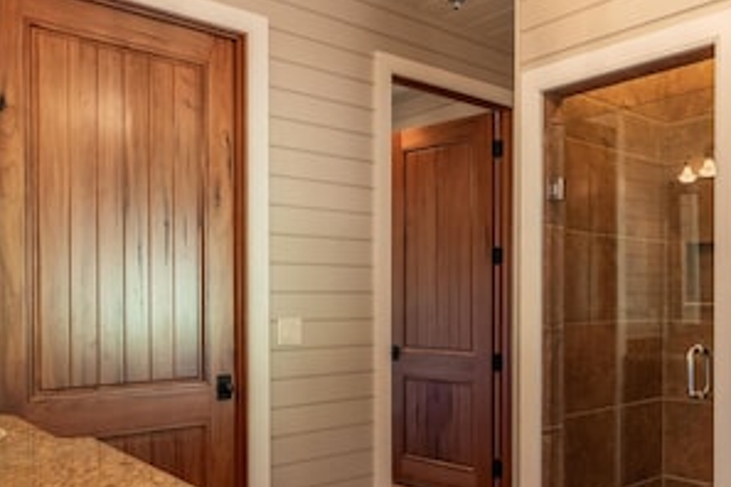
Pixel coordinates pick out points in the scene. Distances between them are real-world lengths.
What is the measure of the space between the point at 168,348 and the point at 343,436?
35.0 inches

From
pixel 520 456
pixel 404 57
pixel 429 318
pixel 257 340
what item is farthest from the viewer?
pixel 429 318

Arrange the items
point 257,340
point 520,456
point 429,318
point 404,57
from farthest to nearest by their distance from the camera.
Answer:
1. point 429,318
2. point 404,57
3. point 257,340
4. point 520,456

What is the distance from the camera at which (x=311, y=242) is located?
3.20 meters

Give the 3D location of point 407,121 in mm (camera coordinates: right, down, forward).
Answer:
(322, -808, 4853)

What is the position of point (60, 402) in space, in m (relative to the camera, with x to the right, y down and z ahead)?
(-1.05, 0.58, 2.64)

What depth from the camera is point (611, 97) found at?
296cm

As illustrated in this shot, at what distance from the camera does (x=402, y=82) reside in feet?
11.9

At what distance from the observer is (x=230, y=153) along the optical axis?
306 cm

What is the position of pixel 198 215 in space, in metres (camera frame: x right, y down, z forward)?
(-0.64, -0.10, 2.97)

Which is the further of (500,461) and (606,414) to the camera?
(500,461)

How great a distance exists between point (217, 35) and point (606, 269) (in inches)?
74.5

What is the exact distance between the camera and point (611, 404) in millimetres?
2853

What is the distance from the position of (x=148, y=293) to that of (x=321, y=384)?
83 centimetres

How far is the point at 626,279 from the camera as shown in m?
2.99

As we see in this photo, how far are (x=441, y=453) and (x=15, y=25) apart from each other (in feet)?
10.1

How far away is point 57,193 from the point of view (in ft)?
8.85

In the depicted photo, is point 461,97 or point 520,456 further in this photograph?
point 461,97

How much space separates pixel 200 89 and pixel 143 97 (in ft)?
0.75

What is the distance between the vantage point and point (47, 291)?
2650 millimetres

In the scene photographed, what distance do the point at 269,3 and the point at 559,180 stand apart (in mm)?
1478

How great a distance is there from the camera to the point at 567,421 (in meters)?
2.61

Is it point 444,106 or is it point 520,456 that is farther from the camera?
point 444,106
